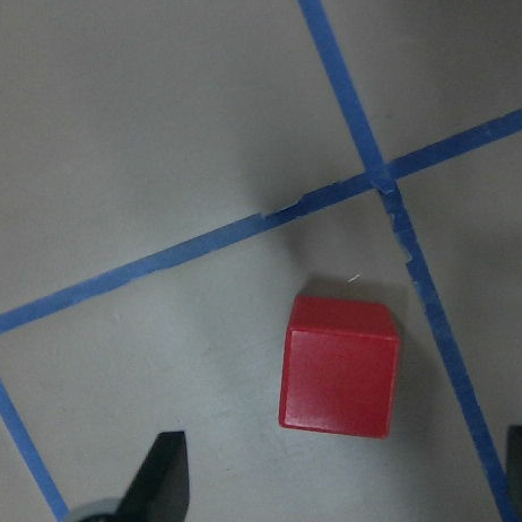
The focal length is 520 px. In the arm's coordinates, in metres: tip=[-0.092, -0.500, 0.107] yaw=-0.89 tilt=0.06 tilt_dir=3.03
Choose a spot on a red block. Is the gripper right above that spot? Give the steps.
Red block: at (342, 341)
Where the gripper would land: (338, 362)
Gap right in the picture ≈ 0.002 m
Gap up in the picture ≈ 0.009 m
Picture right, in the arm's axes = (cos(yaw), sin(yaw)) = (cos(-0.89), sin(-0.89)) = (0.629, -0.777)
Picture up, in the arm's axes = (-sin(yaw), cos(yaw)) = (0.777, 0.629)
Move = gap right × picture right + gap up × picture up = 0.002 × (0.629, -0.777) + 0.009 × (0.777, 0.629) = (0.008, 0.004) m
Target = tip + move = (-0.092, -0.500) + (0.008, 0.004) = (-0.084, -0.496) m
Length of the move = √(0.008² + 0.004²) = 0.009 m
Lined up (within 0.02 m)? 0.009 < 0.02, so yes
